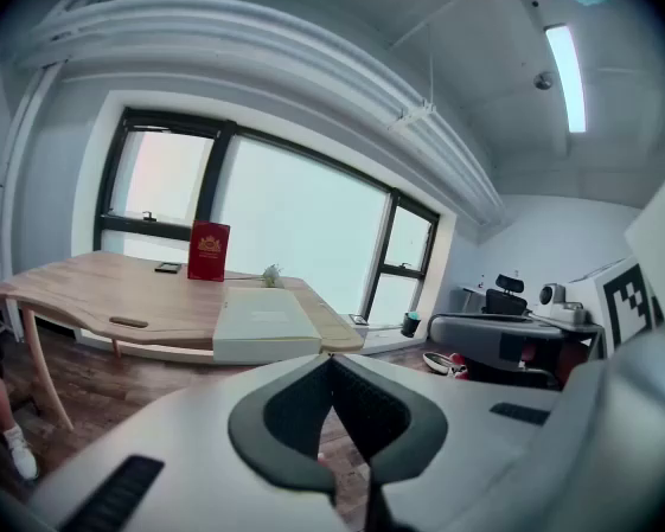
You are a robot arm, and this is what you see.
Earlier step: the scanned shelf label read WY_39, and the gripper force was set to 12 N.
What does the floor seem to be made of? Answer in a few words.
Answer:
Dark wood or wood-look planks.
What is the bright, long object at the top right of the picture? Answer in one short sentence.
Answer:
It is a ceiling light that is switched on.
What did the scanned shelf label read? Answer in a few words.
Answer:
WY_39
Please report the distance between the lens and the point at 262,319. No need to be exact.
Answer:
approximately 0.4 m
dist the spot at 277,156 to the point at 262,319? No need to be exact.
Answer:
approximately 1.4 m
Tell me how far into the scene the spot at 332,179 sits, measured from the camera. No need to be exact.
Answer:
approximately 1.5 m
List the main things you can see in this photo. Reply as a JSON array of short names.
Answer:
["wooden table", "red item with gold emblem", "white box", "windows", "gripper fingers", "office chair", "grey desk", "black and white marker", "ceiling light", "overhead pipes", "shoe"]
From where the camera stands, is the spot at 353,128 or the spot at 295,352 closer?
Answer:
the spot at 295,352
